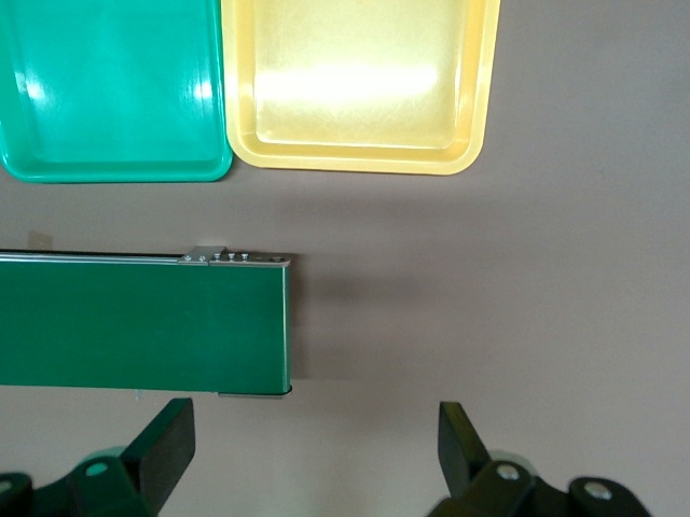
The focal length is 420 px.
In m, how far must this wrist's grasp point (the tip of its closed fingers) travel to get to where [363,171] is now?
0.341

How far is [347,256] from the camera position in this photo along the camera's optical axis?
19.46 inches

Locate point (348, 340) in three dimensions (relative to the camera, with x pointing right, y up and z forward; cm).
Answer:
(0.1, -10.1, 52.5)

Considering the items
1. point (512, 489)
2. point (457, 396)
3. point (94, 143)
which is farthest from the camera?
point (457, 396)

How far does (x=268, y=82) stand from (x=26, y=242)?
13.82 inches

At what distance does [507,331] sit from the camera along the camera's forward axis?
1.697ft

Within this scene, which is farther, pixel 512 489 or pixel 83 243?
pixel 83 243

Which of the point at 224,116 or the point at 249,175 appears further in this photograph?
the point at 249,175

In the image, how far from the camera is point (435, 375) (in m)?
0.537

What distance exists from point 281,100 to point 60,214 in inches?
11.61

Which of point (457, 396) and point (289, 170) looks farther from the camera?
point (457, 396)

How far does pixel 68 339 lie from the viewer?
45.1 centimetres

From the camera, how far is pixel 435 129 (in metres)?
0.451

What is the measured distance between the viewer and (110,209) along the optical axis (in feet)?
1.586

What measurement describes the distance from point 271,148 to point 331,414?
35.0 cm

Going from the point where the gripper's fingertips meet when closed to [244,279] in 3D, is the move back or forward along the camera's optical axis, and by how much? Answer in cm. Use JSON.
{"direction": "forward", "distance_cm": 26.8}

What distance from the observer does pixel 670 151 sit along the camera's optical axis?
1.488 feet

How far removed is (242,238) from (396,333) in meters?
0.221

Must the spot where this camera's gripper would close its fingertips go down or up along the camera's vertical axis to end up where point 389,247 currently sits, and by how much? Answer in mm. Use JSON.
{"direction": "up", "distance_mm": 75}

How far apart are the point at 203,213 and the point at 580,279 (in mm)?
453

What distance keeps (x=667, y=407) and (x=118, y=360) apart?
2.250ft

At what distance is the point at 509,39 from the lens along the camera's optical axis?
0.424 m

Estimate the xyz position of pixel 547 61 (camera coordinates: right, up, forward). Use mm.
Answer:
(207, 207, 430)

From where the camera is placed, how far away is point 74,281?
1.420 feet

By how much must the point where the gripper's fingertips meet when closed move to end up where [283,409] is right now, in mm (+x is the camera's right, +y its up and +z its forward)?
(-76, -140, 392)

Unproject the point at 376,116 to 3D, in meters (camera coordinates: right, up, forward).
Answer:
(0.031, 0.155, 0.448)

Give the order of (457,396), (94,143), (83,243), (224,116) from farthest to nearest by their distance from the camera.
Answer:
(457,396), (83,243), (94,143), (224,116)
